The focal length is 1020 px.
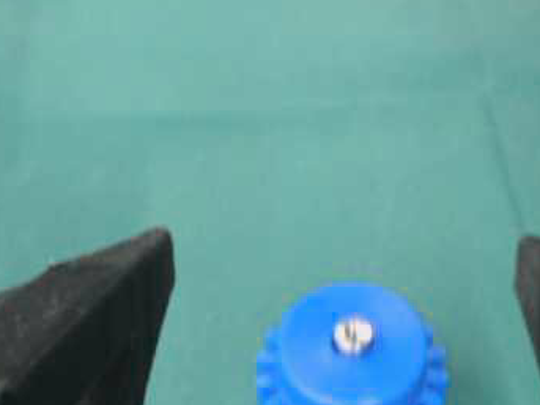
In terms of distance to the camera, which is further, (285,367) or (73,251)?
(73,251)

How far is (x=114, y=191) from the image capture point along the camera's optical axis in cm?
44.1

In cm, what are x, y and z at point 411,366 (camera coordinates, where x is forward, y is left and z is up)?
(32.3, -4.5, -5.2)

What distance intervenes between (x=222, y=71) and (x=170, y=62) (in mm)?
26

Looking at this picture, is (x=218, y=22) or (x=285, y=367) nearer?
(x=285, y=367)

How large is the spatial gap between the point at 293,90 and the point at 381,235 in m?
0.097

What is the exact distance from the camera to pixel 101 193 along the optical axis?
1.446ft

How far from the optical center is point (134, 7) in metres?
0.526

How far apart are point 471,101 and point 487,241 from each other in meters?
0.085

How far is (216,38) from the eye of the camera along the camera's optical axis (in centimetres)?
50.7

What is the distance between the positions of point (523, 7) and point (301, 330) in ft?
0.843

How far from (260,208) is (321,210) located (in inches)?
1.01

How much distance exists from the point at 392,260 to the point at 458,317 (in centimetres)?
3.7

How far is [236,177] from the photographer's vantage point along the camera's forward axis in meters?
0.443

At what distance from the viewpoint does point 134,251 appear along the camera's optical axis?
138 millimetres

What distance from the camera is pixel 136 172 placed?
1.469 ft

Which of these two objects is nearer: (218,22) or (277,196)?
(277,196)

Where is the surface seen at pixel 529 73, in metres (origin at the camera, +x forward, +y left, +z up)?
(0.480, -0.123, 0.062)

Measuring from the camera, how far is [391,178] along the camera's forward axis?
1.438 feet

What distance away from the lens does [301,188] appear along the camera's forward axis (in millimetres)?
437

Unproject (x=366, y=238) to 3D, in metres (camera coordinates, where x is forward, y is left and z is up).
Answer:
(0.417, -0.039, -0.015)

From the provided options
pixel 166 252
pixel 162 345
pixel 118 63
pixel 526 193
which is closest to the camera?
pixel 166 252

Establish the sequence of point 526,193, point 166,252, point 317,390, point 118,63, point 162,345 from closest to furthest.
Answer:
point 166,252, point 317,390, point 162,345, point 526,193, point 118,63
